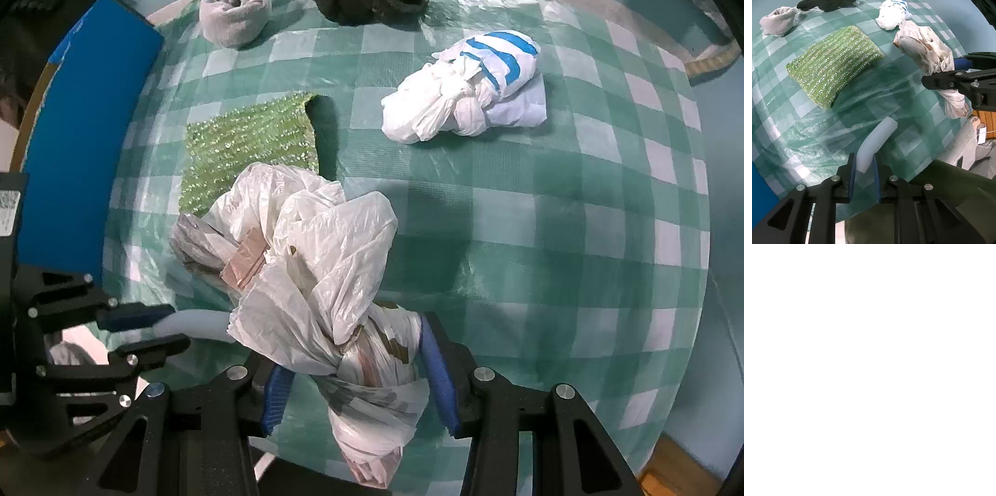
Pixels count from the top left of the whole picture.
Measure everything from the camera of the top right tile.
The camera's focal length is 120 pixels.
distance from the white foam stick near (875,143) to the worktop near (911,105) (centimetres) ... 7.5
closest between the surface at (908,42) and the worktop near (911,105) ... surface at (908,42)
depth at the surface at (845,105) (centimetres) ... 12.9
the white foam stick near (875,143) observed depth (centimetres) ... 12.0
